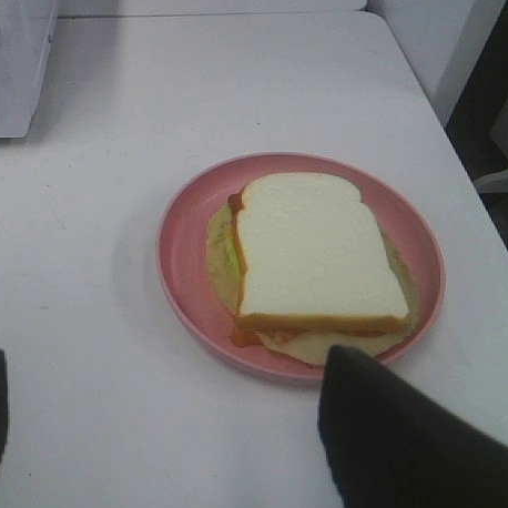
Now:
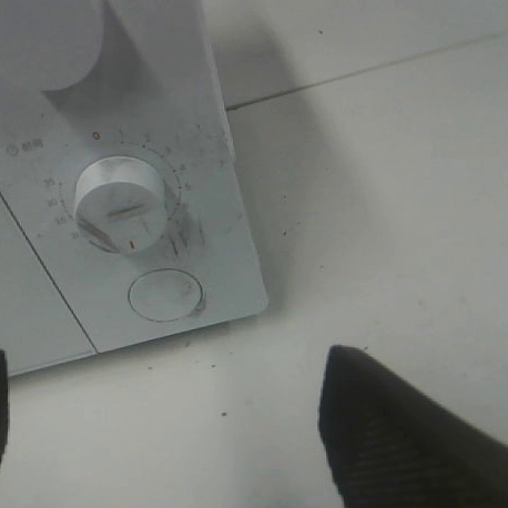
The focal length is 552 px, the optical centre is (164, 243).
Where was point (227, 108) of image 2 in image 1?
[66, 16]
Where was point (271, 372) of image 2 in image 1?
[21, 168]
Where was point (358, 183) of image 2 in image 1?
[116, 86]
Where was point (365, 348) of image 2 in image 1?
[70, 166]
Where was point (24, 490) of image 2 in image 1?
out of view
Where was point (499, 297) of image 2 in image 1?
[142, 156]
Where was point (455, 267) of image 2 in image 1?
[133, 139]
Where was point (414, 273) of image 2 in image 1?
[114, 138]
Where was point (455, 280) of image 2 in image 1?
[129, 145]
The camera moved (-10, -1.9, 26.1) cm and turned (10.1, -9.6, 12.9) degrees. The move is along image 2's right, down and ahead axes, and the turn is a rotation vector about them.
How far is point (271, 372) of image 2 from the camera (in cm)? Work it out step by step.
Same point in image 1: (21, 168)
Lens distortion: small
Without the rotation = (21, 168) rotated by (-10.1, 9.6, -12.9) degrees = (114, 288)
Parallax in x = 114 - 271 = -157 px
Pixels from centre = 114 - 164 = -50 px
Depth = (focal length × move right - pixels from centre × move ahead) / parallax = (552 × (-10) - (-50) × 26.1) / (-157) = (-5520 - (-1305)) / (-157) = -4215 / (-157) = 26.8 cm
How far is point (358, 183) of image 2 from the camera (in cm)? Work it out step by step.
Same point in image 1: (116, 86)
Lens distortion: small
Without the rotation = (116, 86) rotated by (-10.1, 9.6, -12.9) degrees = (186, 191)
Parallax in x = 186 - 358 = -172 px
Pixels from centre = 186 - 164 = 22 px
Depth = (focal length × move right - pixels from centre × move ahead) / parallax = (552 × (-10) - 22 × 26.1) / (-172) = (-5520 - 574.2) / (-172) = -6094.2 / (-172) = 35.4 cm
